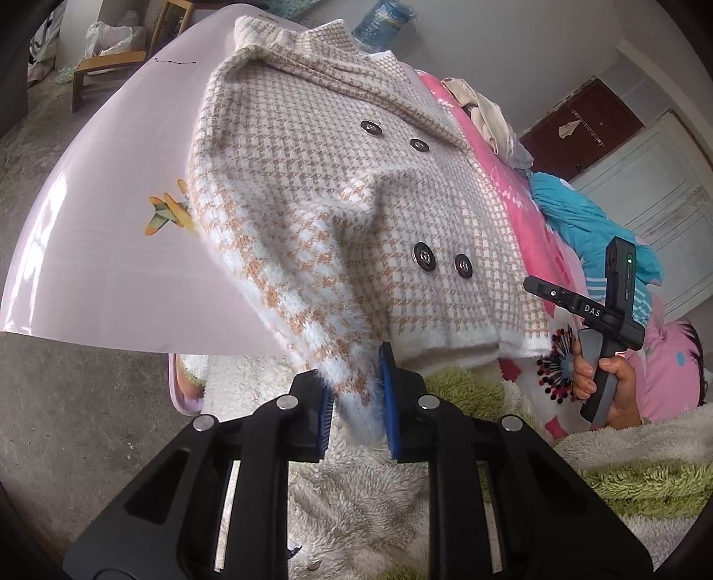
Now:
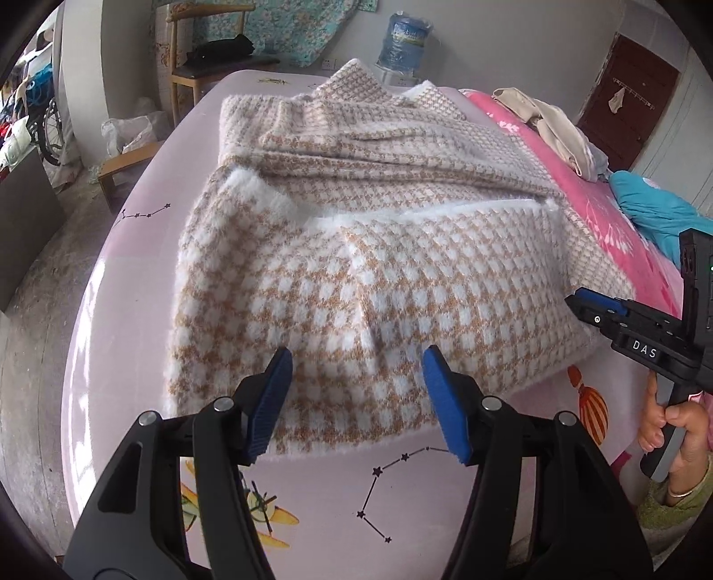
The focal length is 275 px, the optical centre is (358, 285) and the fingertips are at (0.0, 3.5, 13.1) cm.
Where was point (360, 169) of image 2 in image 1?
[326, 80]
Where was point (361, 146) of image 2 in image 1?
[331, 68]
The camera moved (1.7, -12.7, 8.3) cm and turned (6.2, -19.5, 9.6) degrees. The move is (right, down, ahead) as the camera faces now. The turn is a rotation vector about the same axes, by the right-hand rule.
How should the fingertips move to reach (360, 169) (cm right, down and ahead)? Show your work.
Same point in image 1: (326, 80)
Lens distortion: too large to triangulate
Estimated depth ≈ 22.7 cm
Right of the camera ≈ 0.2 cm
Down from the camera ≈ -10.1 cm
Offset = (right, down, depth) − fingertips = (0.2, -10.1, 22.7) − (0.0, 3.5, 13.1) = (0.2, -13.6, 9.6) cm
Is that point where the fingertips would close? no
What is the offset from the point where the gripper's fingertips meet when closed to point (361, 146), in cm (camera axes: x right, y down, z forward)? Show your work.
Same point in image 1: (331, 68)
Lens distortion: too large to triangulate
Estimated depth ≈ 22.8 cm
Right of the camera ≈ 0.3 cm
Down from the camera ≈ -12.7 cm
Offset = (right, down, depth) − fingertips = (0.3, -12.7, 22.8) − (0.0, 3.5, 13.1) = (0.3, -16.2, 9.7) cm
Is that point where the fingertips would close? no
